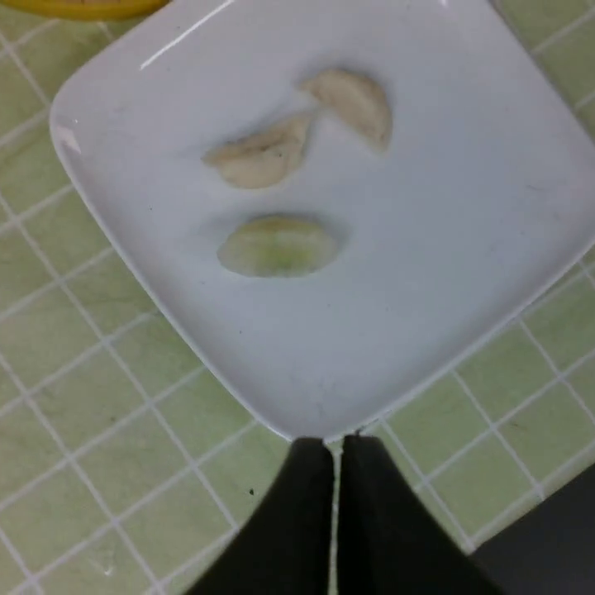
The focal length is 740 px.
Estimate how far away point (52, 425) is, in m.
0.383
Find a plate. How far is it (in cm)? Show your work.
Position in the image: (464, 216)
Edge pixels: (155, 301), (511, 34)
Size in the image = √((511 - 155)² + (301 - 34)²) = 445 px
Real size ≈ 23.9 cm
Depth = focal length · real size / size in the image = 740 · 23.9 / 445 = 39.7 cm
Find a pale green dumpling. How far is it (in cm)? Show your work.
Position in the image: (280, 246)
Edge pixels: (221, 246), (337, 246)
Size in the image = 337 - 221 = 116 px
Real size ≈ 6.2 cm
Depth = focal length · real size / size in the image = 740 · 6.2 / 116 = 39.6 cm
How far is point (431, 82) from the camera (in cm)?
41.5
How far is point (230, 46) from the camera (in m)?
0.401
